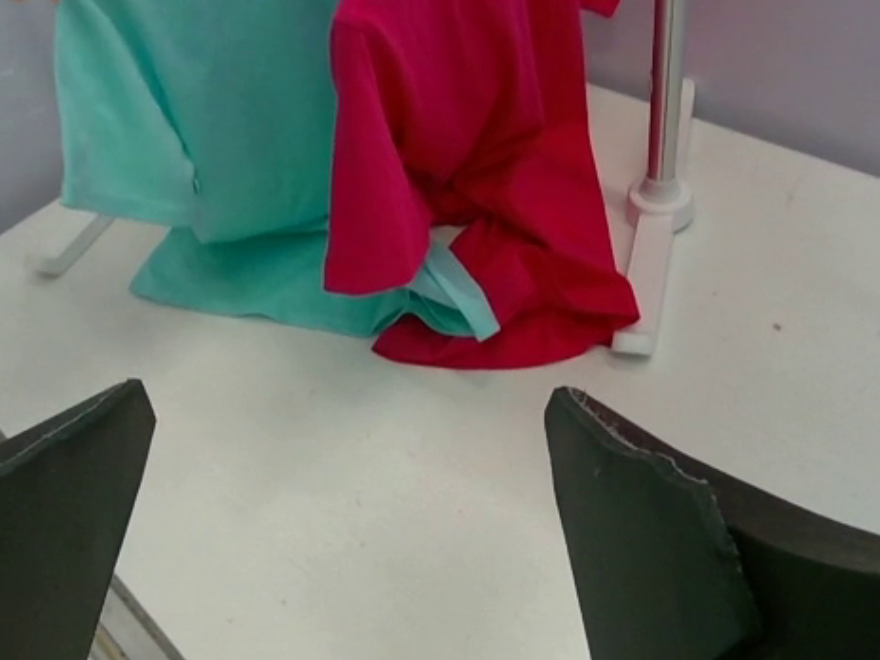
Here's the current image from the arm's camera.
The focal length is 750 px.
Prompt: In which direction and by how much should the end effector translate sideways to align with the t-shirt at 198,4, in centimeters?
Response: 12.1 centimeters to the left.

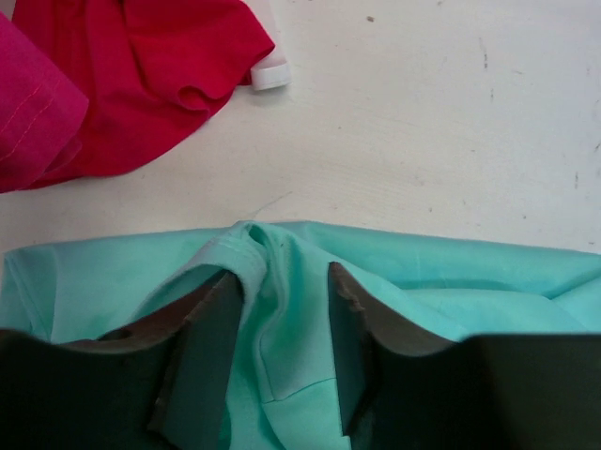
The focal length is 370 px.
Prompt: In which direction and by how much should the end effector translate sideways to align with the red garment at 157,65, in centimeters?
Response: 9.5 centimeters to the left.

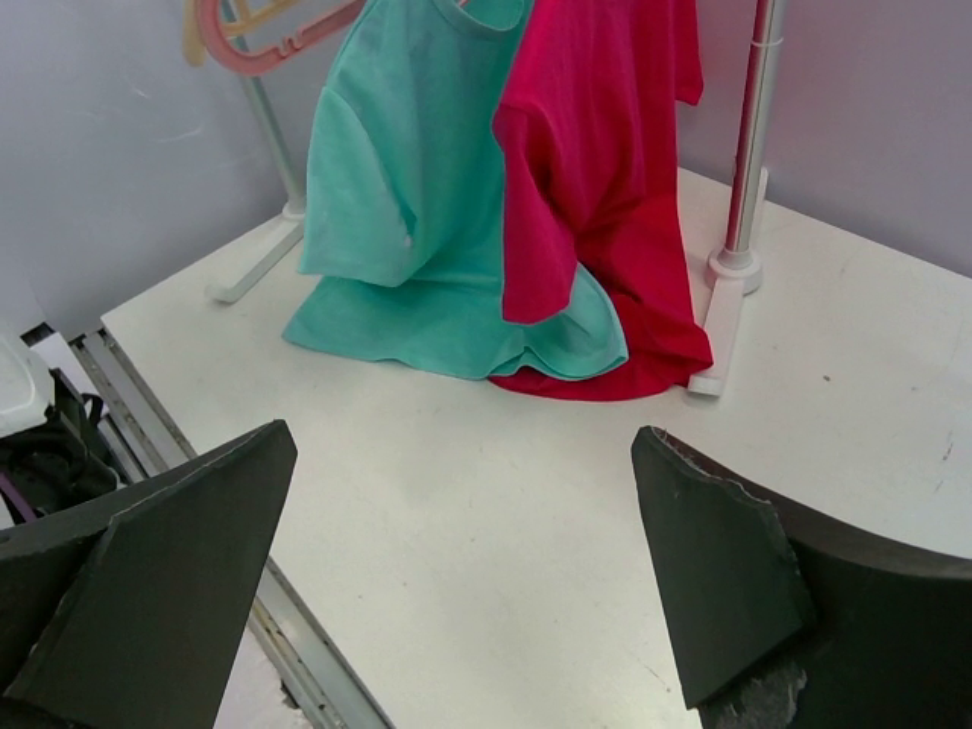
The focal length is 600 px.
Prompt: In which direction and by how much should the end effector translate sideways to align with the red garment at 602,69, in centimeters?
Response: 9.4 centimeters to the right.

